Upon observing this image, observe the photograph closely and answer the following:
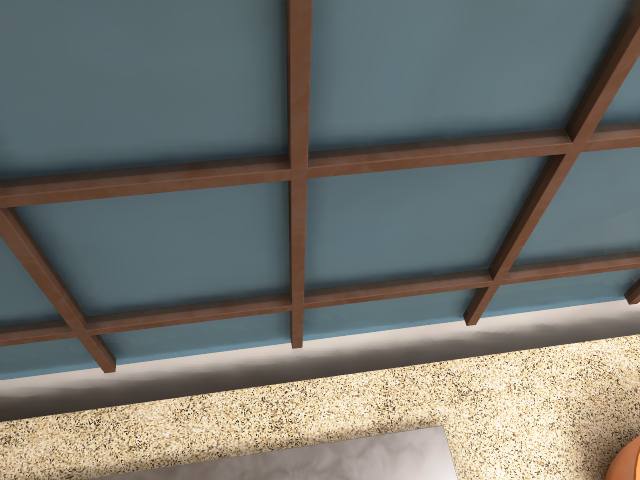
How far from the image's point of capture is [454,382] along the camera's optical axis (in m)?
1.297

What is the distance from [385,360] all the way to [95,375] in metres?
0.730

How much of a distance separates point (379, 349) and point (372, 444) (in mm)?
329

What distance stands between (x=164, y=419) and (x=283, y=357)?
32.3 centimetres

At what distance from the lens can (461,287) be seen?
1158mm

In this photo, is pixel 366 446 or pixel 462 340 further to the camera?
pixel 462 340

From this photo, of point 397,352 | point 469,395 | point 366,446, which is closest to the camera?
point 366,446

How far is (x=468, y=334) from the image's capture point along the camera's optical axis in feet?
4.870

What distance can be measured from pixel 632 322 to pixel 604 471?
54.8cm

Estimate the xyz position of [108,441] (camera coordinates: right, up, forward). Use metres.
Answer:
(-0.441, -0.421, 1.198)

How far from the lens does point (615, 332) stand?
5.406ft

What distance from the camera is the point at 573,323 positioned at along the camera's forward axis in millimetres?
1536

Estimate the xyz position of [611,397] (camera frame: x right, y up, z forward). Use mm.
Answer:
(656, -354, 1291)

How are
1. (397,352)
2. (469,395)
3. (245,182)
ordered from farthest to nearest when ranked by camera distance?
(397,352) → (469,395) → (245,182)

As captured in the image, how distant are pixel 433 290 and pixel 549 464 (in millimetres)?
453

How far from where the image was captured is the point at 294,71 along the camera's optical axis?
2.098 ft

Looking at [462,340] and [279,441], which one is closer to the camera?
[279,441]

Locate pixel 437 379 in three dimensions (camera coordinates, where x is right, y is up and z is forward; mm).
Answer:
(266, -316, 1300)

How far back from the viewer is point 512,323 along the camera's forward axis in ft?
4.817

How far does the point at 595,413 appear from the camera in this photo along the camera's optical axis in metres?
1.270

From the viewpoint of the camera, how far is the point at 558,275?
46.51 inches

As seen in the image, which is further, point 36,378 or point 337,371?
point 337,371

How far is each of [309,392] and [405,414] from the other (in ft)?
0.706
